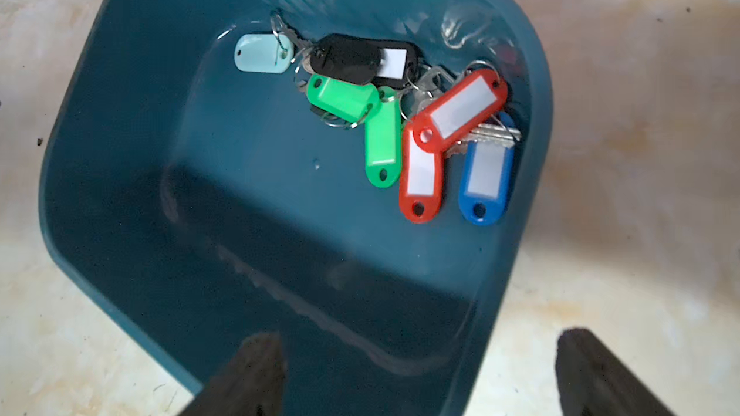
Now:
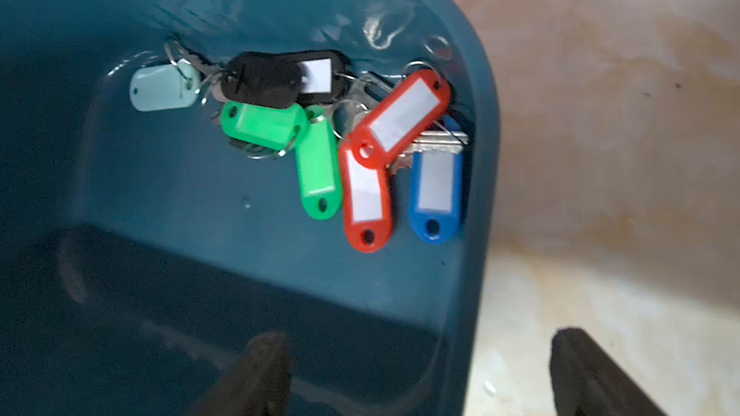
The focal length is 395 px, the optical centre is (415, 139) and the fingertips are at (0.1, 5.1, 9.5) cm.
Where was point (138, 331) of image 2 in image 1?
[215, 253]
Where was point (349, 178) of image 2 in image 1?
[408, 155]
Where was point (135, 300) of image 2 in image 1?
[215, 228]
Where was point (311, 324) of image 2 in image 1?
[358, 277]
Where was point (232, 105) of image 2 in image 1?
[318, 77]
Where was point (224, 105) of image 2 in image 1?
[311, 76]
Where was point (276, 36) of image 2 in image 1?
[363, 22]
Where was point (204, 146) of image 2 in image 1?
[288, 109]
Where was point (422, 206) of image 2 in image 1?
[471, 189]
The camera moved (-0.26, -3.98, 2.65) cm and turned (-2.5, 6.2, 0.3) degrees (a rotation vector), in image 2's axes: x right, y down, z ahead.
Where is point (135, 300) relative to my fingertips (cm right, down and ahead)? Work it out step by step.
Same point in image 1: (215, 228)
Lens distortion: small
With the camera's turn undone = (215, 228) rotated by (2.5, -6.2, -0.3) degrees = (161, 216)
Disparity in y = 216 - 300 = -84 px
Pixels from centre = 216 - 139 = 77 px
Depth = (focal length * move down - pixels from centre * move ahead) / disparity = (395 * (-3.98) - 77 * 2.65) / (-84) = (-1572.1 - 204.05) / (-84) = -1776.15 / (-84) = 21.1 cm
Right of the camera: about -15.0 cm
Down from the camera: about 8.1 cm
Offset = (right, down, depth) - fingertips = (-15.0, 8.1, 21.1) - (0.1, 5.1, 9.5) = (-15.1, 3.0, 11.6) cm
Between the fingers? no
